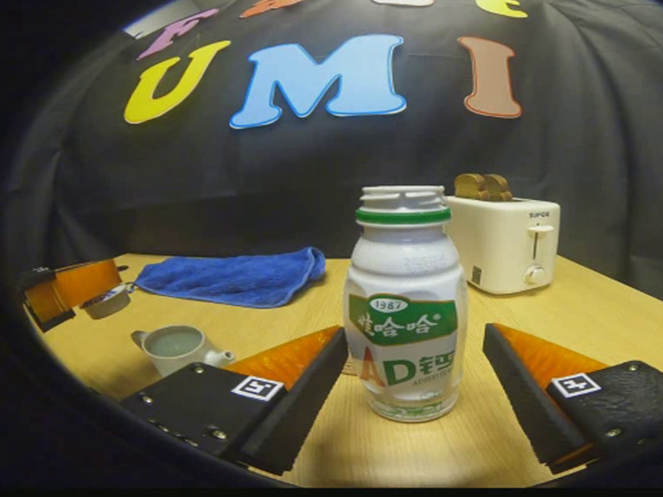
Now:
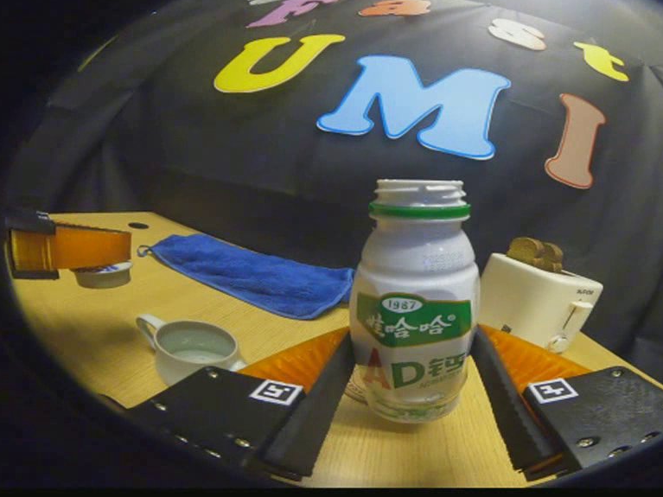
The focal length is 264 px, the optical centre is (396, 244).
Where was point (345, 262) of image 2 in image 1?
[304, 242]
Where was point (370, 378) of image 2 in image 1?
moved
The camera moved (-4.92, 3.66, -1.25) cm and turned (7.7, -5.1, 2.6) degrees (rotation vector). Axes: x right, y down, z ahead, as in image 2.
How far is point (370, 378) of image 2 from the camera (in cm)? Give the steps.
Match in image 1: it moved, so can't triangulate
Estimated depth ≈ 12.4 cm
